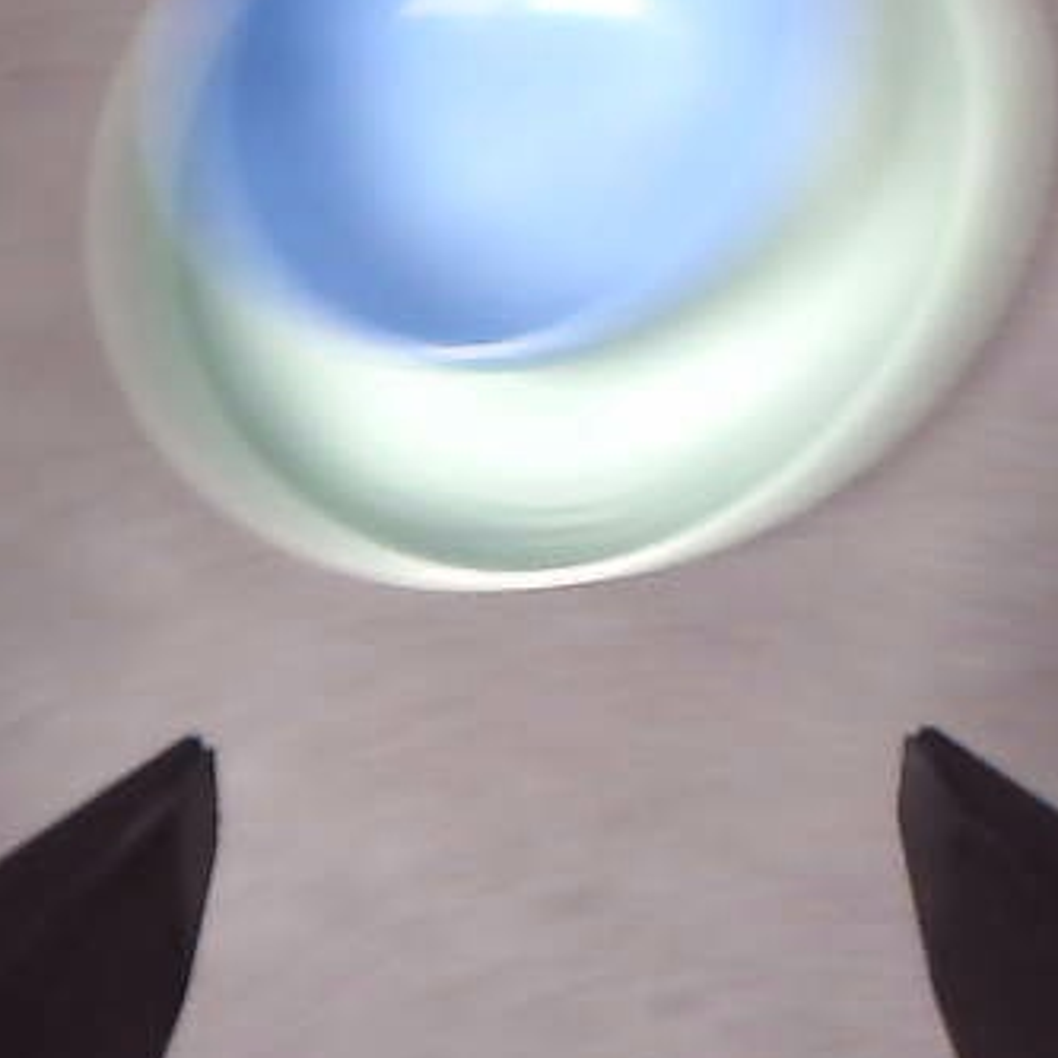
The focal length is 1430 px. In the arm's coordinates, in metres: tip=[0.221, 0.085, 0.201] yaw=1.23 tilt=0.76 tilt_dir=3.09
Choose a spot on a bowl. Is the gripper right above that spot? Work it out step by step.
Bowl: pixel (513, 42)
Spot straight below the gripper: (788, 889)
Error right in the image ≈ -0.053 m
Error up in the image ≈ 0.192 m
Image right, in the arm's axes = (cos(yaw), sin(yaw)) = (cos(1.23), sin(1.23)) = (0.334, 0.942)
Image up, in the arm's axes = (-sin(yaw), cos(yaw)) = (-0.942, 0.334)
Move = error right × image right + error up × image up = -0.053 × (0.334, 0.942) + 0.192 × (-0.942, 0.334) = (-0.199, 0.014) m
New position = tip + move = (0.221, 0.085) + (-0.199, 0.014) = (0.022, 0.099) m
Length of the move = √((-0.199)² + 0.014²) = 0.199 m
Lined up (within 0.02 m)? 0.199 ≥ 0.02, so no
